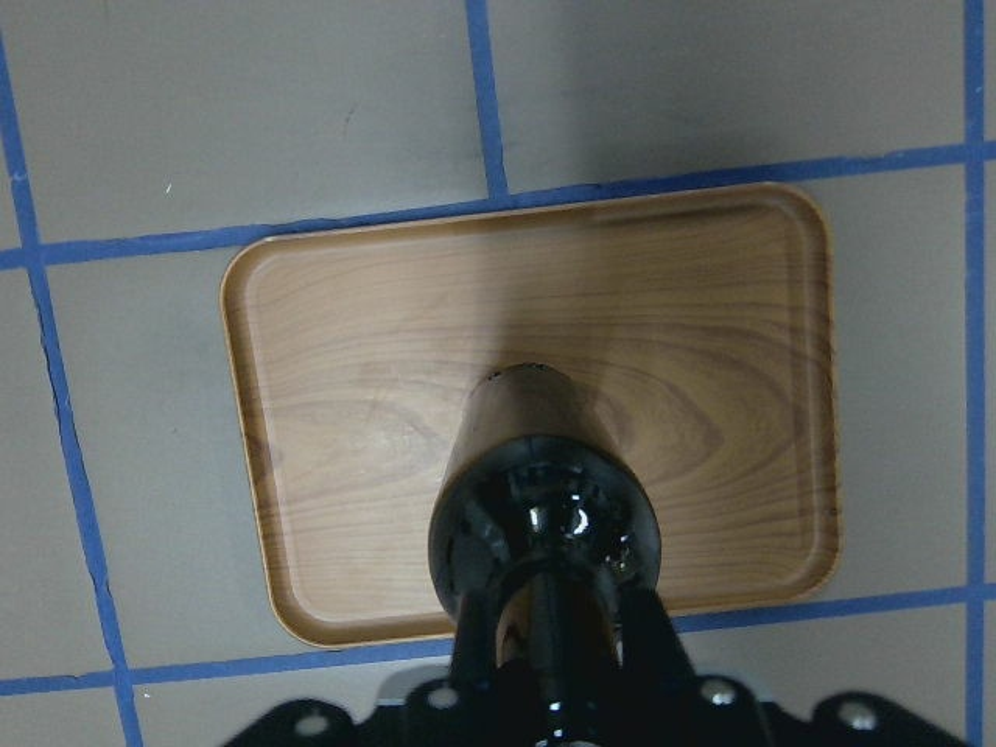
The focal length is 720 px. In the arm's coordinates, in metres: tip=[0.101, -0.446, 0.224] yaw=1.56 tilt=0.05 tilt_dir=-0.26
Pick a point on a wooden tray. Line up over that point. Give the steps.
Wooden tray: at (679, 304)
Spot straight below the gripper: (557, 634)
Gap right in the image ≈ 0.077 m
Gap up in the image ≈ 0.061 m
Image right, in the arm's axes = (cos(yaw), sin(yaw)) = (cos(1.56), sin(1.56)) = (0.011, 1.000)
Image up, in the arm's axes = (-sin(yaw), cos(yaw)) = (-1.000, 0.011)
Move = gap right × image right + gap up × image up = 0.077 × (0.011, 1.000) + 0.061 × (-1.000, 0.011) = (-0.060, 0.078) m
Goal = tip + move = (0.101, -0.446) + (-0.060, 0.078) = (0.041, -0.368) m
Distance to move = √((-0.060)² + 0.078²) = 0.098 m
Already lined up (within 0.02 m)? 0.098 ≥ 0.02, so no
